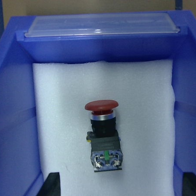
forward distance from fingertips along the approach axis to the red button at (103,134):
7.2 centimetres
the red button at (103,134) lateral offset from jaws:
left 1.8 centimetres
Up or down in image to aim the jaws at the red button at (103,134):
up
